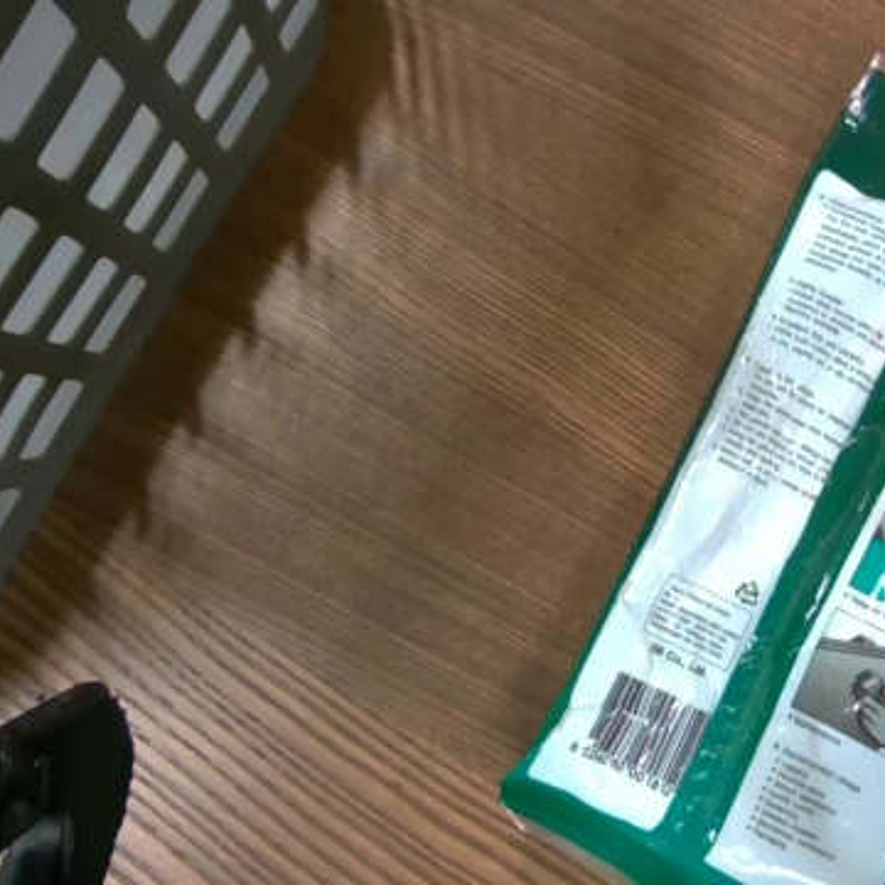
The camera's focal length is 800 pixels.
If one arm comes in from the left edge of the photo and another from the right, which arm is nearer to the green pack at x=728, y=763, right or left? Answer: right
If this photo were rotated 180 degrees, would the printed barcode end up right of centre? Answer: no
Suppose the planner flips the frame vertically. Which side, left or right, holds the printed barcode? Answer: right
